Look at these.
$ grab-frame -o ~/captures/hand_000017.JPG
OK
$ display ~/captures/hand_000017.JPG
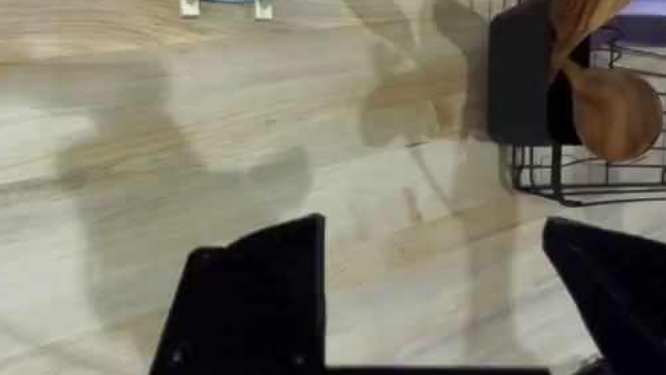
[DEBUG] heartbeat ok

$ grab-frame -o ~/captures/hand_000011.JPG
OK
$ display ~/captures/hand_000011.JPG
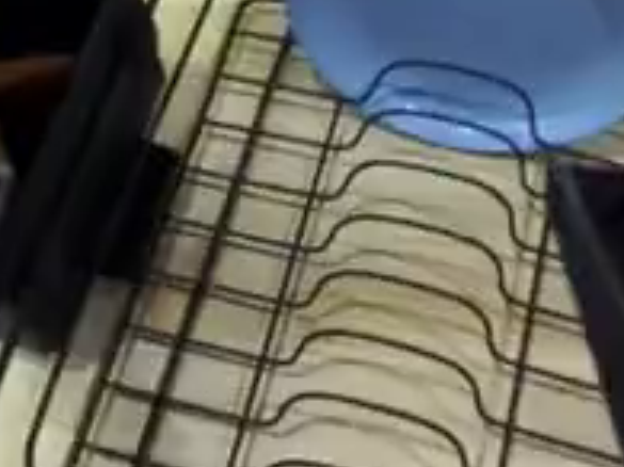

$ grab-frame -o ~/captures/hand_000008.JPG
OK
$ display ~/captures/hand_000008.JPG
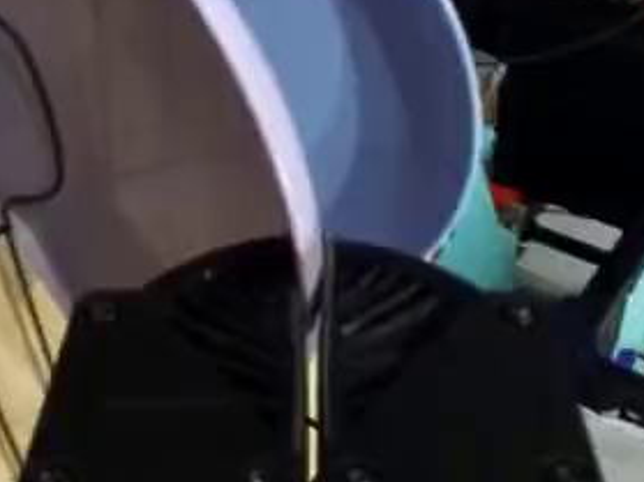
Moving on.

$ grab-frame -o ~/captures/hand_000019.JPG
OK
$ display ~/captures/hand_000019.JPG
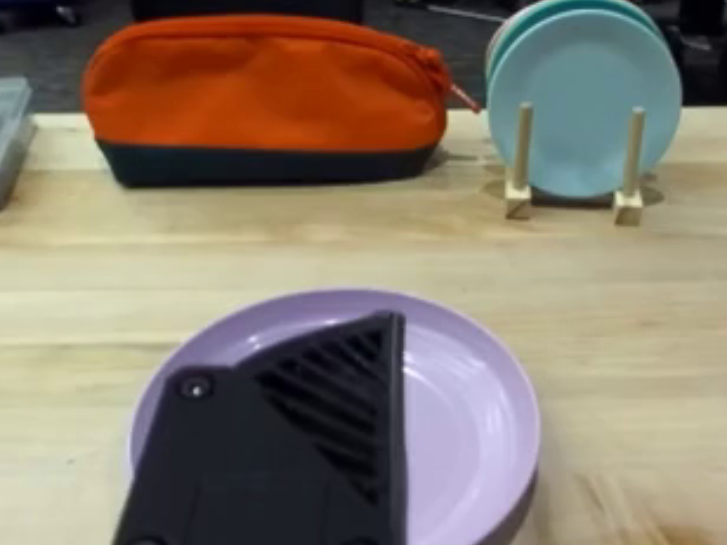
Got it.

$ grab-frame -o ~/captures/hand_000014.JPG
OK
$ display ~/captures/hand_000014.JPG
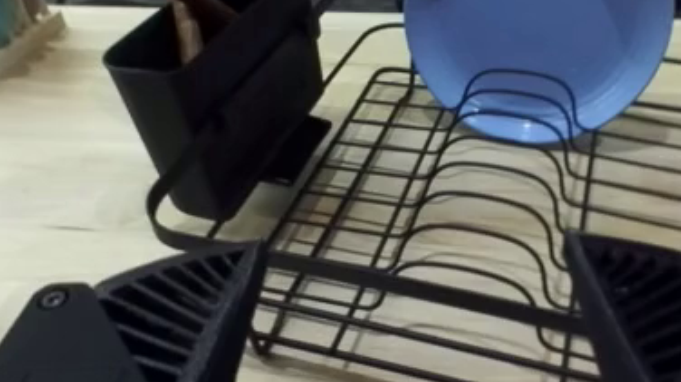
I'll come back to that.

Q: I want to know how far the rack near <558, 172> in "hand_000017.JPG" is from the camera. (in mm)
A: around 534 mm
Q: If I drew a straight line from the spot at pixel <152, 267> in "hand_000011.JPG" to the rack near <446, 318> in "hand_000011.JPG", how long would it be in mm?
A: around 139 mm
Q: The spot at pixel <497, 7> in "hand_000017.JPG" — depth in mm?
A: around 611 mm
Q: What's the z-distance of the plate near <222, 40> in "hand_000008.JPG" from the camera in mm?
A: around 175 mm
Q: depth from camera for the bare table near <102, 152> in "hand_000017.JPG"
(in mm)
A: around 420 mm
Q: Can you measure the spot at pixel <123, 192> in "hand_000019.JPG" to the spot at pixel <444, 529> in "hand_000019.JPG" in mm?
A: around 342 mm
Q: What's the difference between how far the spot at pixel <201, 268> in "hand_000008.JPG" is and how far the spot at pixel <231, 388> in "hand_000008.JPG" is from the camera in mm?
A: around 27 mm
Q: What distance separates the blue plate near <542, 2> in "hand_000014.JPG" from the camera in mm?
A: around 440 mm
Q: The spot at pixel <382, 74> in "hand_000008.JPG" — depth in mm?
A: around 256 mm
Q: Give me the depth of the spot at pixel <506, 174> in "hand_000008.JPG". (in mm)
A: around 2584 mm
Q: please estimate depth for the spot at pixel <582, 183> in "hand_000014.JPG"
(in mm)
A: around 433 mm
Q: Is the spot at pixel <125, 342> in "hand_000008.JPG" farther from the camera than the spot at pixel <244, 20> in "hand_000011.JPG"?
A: no
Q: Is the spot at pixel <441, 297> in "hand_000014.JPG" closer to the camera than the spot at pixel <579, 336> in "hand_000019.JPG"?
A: yes
